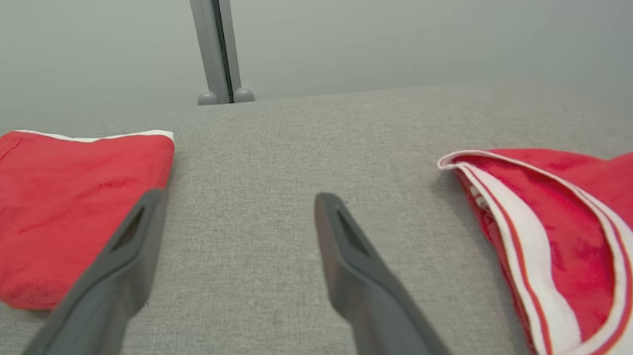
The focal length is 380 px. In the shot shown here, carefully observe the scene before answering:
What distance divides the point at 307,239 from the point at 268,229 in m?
0.028

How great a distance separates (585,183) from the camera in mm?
266

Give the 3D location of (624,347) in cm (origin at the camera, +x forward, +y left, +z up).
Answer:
(18.5, -13.4, -7.5)

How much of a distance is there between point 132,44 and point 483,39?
23.42 inches

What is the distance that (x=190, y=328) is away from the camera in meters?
0.201

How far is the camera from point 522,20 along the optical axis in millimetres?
660

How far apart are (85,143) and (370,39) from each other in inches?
20.07

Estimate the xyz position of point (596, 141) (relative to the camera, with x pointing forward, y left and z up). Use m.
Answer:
(0.351, -0.228, 0.030)

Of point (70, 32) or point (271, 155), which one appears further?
point (70, 32)

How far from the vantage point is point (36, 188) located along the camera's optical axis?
0.235 m

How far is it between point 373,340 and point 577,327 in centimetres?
16.7

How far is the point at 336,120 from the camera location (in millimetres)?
379

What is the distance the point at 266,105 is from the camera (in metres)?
0.425

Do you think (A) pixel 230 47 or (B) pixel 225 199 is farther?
(A) pixel 230 47

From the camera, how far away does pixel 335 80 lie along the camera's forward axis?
705mm

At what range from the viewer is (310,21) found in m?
0.634
